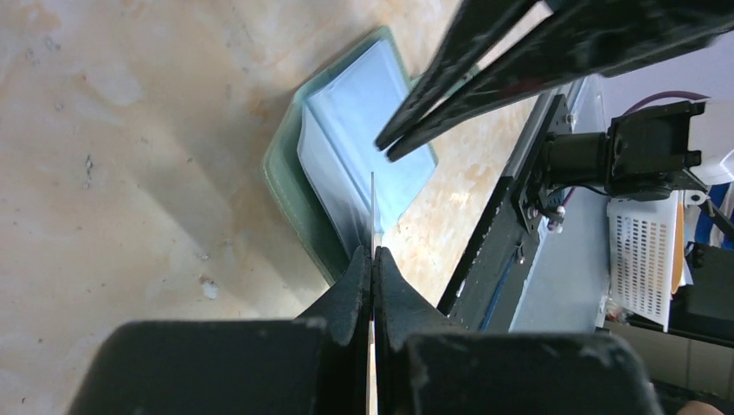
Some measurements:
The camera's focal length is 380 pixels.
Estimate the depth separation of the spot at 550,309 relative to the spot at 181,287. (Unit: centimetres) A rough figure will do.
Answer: Around 36 cm.
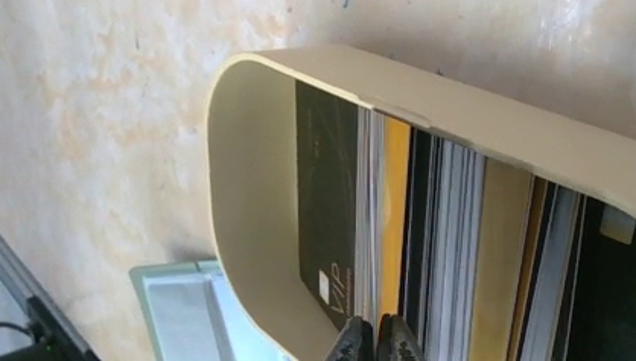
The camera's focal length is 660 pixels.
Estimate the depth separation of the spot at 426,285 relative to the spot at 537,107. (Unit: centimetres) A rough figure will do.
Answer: Around 3 cm.
